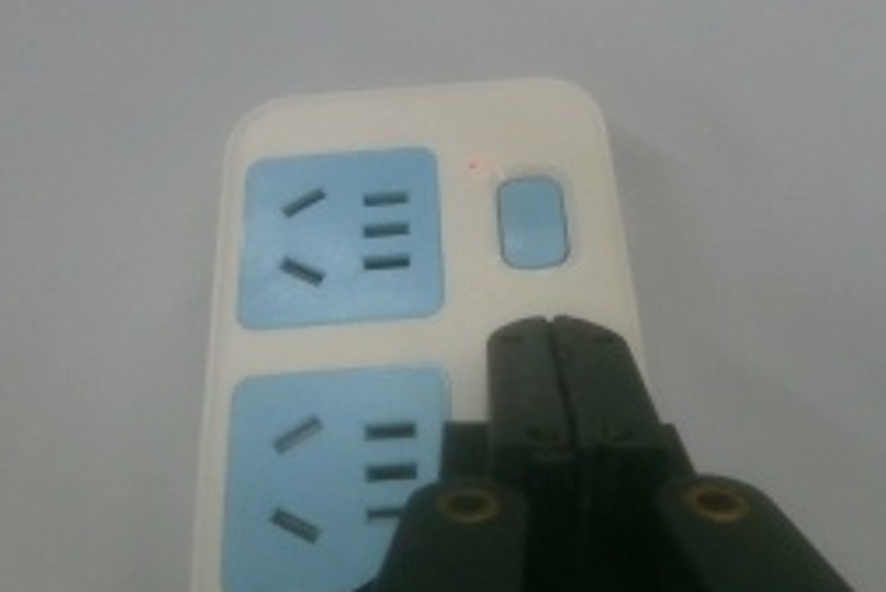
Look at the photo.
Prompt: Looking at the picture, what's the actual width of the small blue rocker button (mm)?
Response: 12

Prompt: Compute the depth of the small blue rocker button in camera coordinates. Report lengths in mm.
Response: 132

